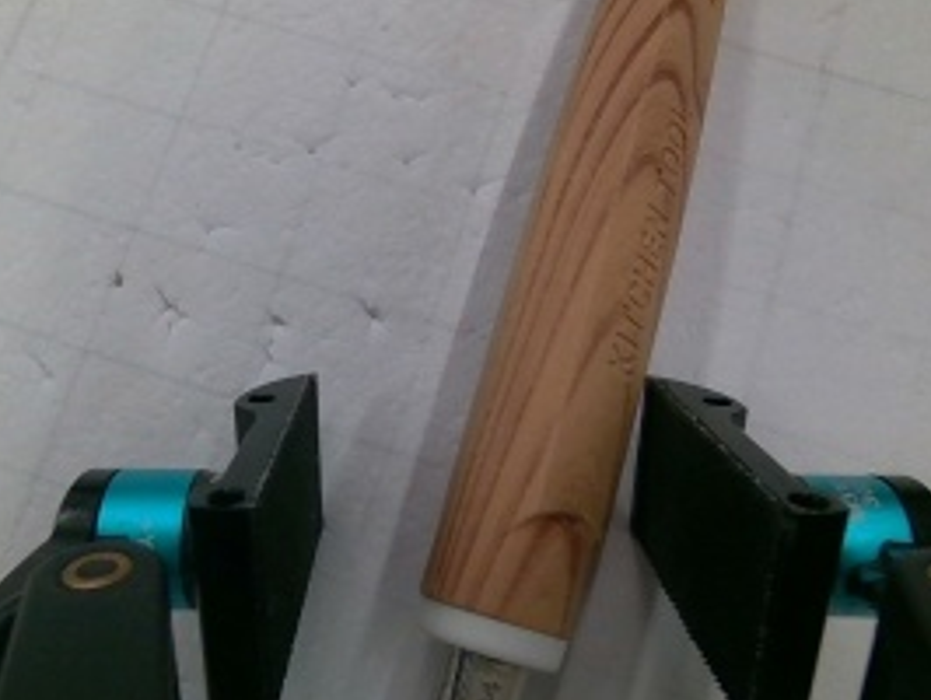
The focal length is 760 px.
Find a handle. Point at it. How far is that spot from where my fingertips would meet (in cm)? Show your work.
Where the fingertips would meet: pixel (471, 449), depth: about 11.4 cm
Handle: pixel (523, 530), depth: about 8.6 cm
Ahead = object depth - fingertip depth = 8.6 - 11.4 = -2.8 cm
Right of the fingertips: about 0.4 cm
Down from the fingertips: about 0.7 cm
Straight-line distance = sqrt(ahead^2 + right^2 + down^2) = sqrt((-2.8)^2 + 0.4^2 + 0.7^2) = 2.9 cm
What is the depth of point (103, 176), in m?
0.117
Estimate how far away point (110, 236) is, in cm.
11.5
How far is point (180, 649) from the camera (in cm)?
9.0
